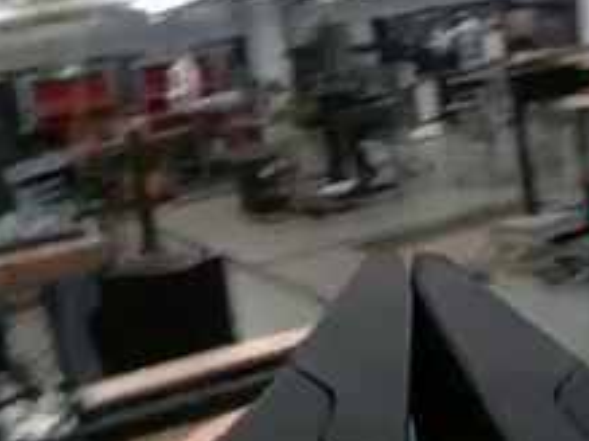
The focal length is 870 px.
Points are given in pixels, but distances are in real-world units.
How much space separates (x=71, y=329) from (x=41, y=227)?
0.986ft

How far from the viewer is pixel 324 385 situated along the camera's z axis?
0.07m

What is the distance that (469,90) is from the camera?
5.21 metres

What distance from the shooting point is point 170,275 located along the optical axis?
2.78 metres

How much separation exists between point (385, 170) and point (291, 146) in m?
0.60

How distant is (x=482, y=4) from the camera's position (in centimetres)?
514.9

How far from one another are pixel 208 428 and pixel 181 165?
4.73 metres

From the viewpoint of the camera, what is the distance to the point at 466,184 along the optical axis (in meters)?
5.32

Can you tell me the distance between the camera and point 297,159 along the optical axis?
5461 mm

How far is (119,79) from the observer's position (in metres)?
5.32

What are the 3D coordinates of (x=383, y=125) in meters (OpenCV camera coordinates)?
(0.546, -0.591, 5.338)

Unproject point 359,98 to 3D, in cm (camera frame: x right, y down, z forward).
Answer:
(39.9, -75.8, 534.5)

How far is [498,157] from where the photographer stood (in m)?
5.18

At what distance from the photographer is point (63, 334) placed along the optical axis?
228.2cm

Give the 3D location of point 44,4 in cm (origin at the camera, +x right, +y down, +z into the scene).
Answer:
(-150.5, -130.9, 522.2)

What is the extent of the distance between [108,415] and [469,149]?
4.64m
